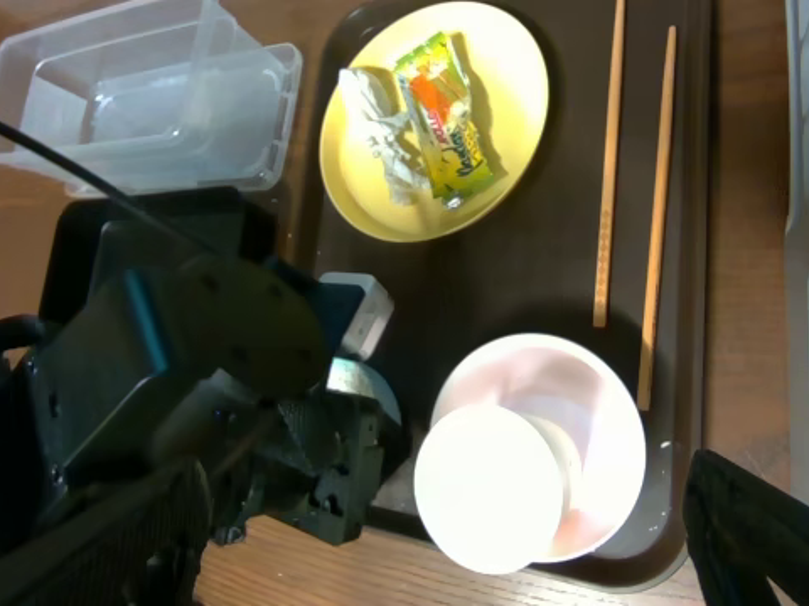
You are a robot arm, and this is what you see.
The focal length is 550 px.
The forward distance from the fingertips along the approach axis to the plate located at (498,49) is 0.354 m.
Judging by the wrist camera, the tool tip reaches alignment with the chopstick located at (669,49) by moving up.
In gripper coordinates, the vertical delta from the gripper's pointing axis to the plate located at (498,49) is 0.073 m up.
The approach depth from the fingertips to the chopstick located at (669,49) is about 0.300 m.
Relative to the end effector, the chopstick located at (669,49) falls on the right.
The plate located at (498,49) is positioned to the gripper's right.
